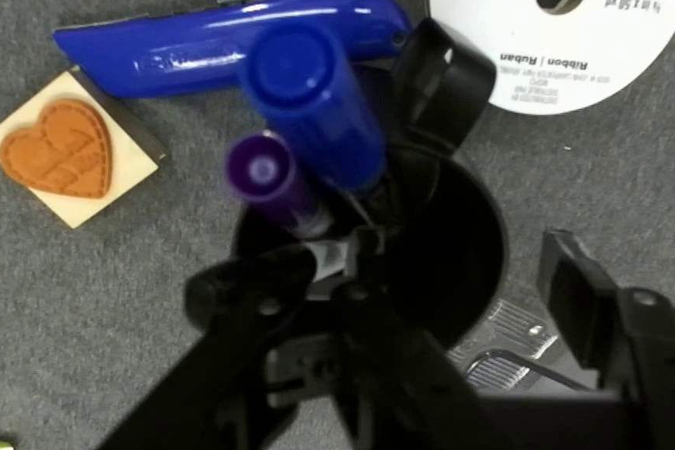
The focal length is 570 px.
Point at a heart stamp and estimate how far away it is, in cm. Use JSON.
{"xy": [54, 154], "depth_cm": 23.9}
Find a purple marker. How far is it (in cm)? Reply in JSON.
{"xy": [268, 183], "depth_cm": 13.7}
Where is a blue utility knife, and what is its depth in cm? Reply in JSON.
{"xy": [171, 53], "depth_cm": 22.5}
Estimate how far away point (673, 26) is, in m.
0.220
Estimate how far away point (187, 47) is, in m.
0.224
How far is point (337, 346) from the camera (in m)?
0.117
